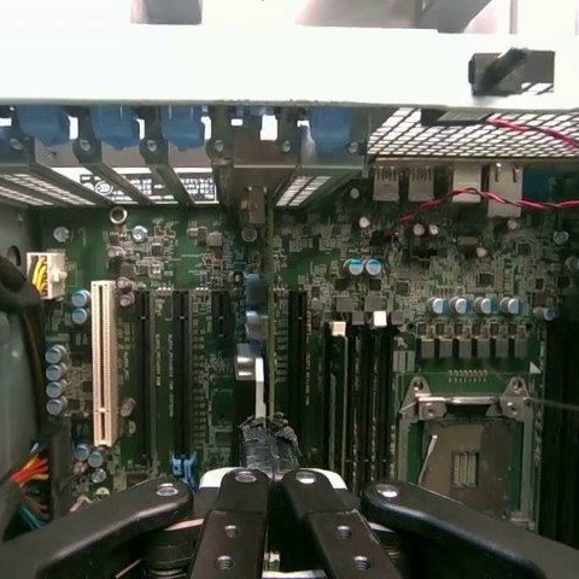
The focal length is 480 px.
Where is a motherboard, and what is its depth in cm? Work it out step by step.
Pixel: (350, 320)
Edges: (46, 326), (544, 359)
Size in pixels = √((544 - 46)² + (359 - 326)²) = 499 px
Real size ≈ 27.5 cm
Depth = focal length · real size / size in pixels = 480 · 27.5 / 499 = 26.5 cm
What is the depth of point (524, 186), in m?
0.249
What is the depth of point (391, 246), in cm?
25.5
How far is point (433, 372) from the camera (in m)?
0.261
